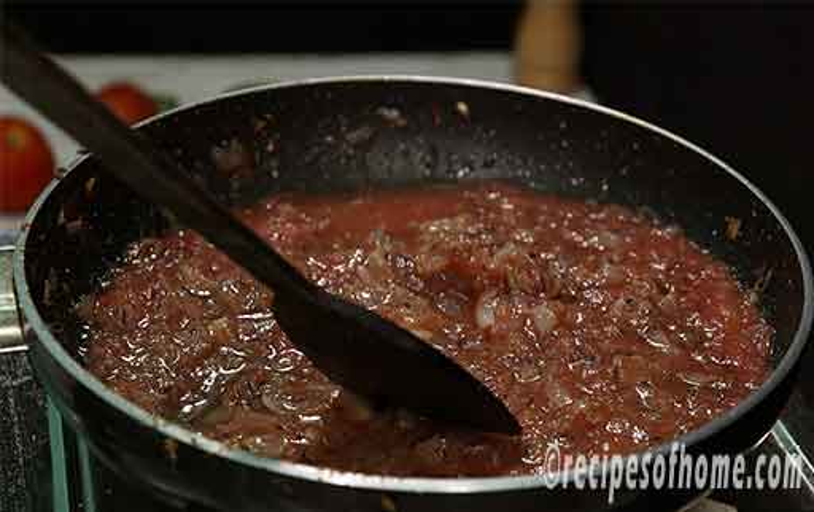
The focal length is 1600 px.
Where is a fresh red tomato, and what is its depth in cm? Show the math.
Location: (127, 102)
Edge pixels: (99, 91), (155, 113)
Size in the image = √((155 - 99)² + (113 - 91)²) = 60 px
Actual size ≈ 5.0 cm
Depth = focal length × actual size / size in the image = 1600 × 5.0 / 60 = 133.3 cm
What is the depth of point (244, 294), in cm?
90.4
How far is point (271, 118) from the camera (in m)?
0.976
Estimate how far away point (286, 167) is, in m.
0.995
